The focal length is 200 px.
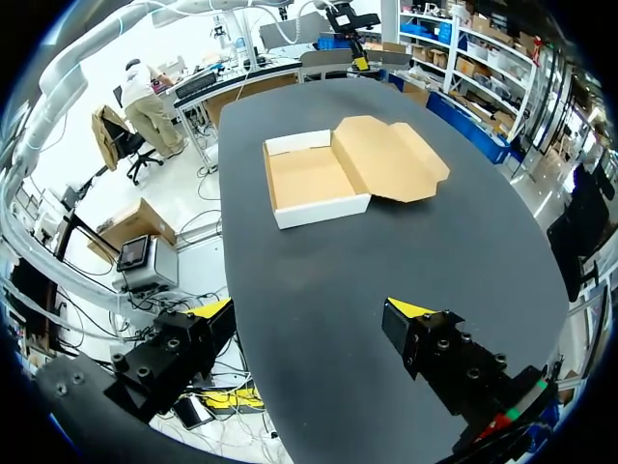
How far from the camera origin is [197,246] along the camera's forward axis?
1.111 metres

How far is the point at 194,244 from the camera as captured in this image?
3.686 ft

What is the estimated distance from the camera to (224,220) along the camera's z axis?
33.0 centimetres

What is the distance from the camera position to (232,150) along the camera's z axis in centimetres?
44.8

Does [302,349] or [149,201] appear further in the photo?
[149,201]

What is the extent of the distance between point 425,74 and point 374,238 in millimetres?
3356

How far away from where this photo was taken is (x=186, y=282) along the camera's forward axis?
0.981 m

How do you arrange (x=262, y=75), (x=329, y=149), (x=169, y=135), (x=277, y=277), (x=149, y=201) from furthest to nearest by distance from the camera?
(x=169, y=135) > (x=149, y=201) > (x=262, y=75) > (x=329, y=149) > (x=277, y=277)

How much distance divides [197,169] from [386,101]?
1733 mm

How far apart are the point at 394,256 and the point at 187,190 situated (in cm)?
176.2

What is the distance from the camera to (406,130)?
373mm

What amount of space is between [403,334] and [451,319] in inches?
0.99

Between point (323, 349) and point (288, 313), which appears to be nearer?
point (323, 349)

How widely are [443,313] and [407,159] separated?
0.328 metres

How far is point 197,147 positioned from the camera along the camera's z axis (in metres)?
1.344

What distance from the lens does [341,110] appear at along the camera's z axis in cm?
52.2

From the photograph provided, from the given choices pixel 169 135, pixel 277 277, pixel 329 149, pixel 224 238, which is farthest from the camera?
pixel 169 135

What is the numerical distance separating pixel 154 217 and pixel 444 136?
1.495m

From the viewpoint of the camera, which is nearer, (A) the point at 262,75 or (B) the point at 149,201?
(A) the point at 262,75

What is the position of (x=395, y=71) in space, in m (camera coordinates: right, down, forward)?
(1.263, -2.420, 2.138)

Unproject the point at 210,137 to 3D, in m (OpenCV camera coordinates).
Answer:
(-1.097, -1.034, 1.858)

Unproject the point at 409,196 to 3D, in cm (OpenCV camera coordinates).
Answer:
(14.8, -5.4, 27.7)

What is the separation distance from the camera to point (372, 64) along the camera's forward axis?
366 mm
